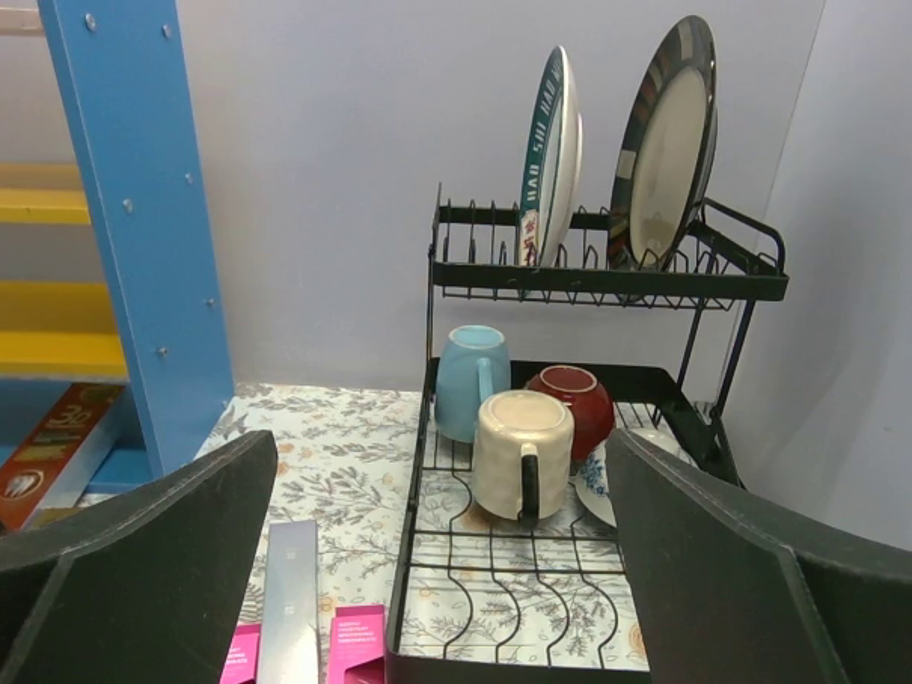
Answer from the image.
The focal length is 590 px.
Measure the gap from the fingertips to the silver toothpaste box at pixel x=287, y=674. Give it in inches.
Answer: 11.4
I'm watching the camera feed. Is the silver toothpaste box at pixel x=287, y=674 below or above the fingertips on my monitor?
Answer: below
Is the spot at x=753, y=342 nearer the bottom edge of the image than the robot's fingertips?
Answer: no
